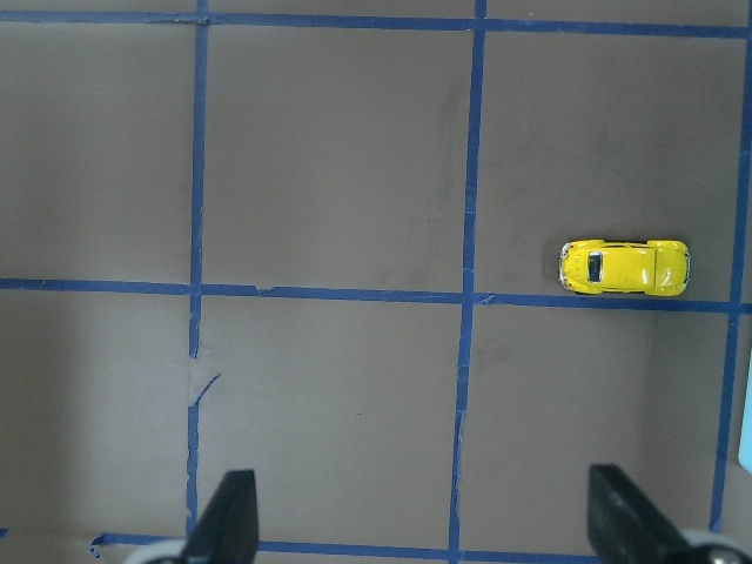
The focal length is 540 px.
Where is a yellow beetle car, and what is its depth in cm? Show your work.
Position in the image: (593, 264)
Edge pixels: (559, 267), (689, 267)
Size in pixels = 689 - 559 = 130 px
Actual size ≈ 10.6 cm
Depth = focal length × actual size / size in pixels = 540 × 10.6 / 130 = 44.0 cm
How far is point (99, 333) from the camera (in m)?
0.50
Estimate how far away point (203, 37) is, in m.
0.48
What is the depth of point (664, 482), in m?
0.50
